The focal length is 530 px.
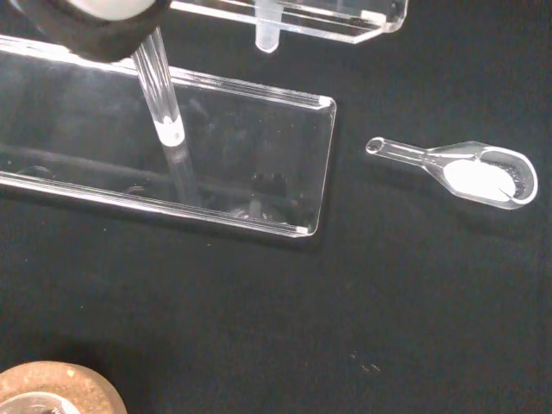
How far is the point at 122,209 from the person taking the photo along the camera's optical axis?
31.6cm

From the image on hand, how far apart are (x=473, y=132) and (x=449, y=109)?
0.02 m

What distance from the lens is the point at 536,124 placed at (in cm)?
35.5

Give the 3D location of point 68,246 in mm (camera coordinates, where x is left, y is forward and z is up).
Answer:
(122, 307, -22)

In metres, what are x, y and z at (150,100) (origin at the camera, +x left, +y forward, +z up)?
(0.067, 0.278, 0.057)

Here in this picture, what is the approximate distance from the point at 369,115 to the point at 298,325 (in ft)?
0.48

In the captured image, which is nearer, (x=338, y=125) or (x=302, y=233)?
(x=302, y=233)

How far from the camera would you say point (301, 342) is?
11.79 inches

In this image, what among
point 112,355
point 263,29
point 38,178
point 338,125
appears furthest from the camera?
point 338,125

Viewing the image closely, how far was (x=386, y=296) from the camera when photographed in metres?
0.31

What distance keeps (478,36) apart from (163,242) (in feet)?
0.85

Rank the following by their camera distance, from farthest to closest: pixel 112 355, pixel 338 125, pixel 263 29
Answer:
pixel 338 125 → pixel 112 355 → pixel 263 29

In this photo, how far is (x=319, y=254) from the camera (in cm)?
31.6

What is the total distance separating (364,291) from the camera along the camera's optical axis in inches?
12.25

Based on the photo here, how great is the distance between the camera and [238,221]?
31.8cm

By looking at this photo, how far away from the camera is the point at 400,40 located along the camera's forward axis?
14.50 inches

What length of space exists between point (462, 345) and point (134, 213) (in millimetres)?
206

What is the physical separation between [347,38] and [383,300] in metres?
0.19

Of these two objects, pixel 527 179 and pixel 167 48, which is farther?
pixel 167 48

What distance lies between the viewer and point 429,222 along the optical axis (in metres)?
0.33

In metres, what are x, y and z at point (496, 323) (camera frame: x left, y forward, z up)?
(-0.127, 0.311, -0.067)

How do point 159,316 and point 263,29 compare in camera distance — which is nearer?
point 263,29

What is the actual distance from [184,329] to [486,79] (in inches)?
10.16
